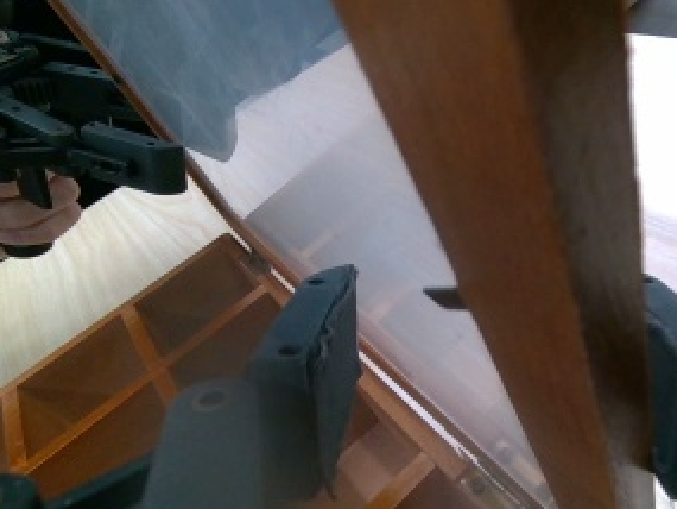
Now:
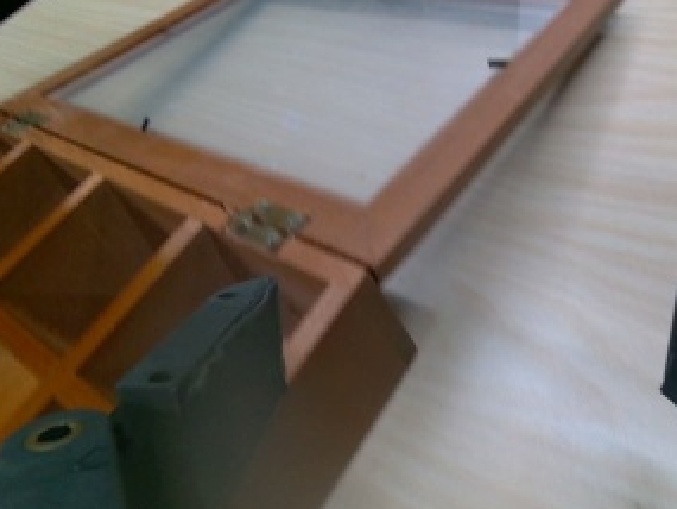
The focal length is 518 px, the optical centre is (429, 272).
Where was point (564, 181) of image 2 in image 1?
out of view
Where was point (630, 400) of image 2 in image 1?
out of view
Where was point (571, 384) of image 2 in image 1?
out of view
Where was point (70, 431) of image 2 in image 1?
on the gripper
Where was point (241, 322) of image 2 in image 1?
on the gripper
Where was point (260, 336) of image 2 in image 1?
on the gripper
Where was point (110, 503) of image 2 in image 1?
on the gripper
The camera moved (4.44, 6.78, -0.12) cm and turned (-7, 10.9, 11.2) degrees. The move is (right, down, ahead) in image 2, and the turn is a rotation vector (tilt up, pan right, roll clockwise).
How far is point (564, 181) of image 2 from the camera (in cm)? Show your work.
Same point in image 1: out of view, so can't triangulate
Estimated depth ≈ 20.1 cm
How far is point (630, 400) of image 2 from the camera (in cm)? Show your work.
Same point in image 1: out of view, so can't triangulate
Estimated depth ≈ 15.1 cm
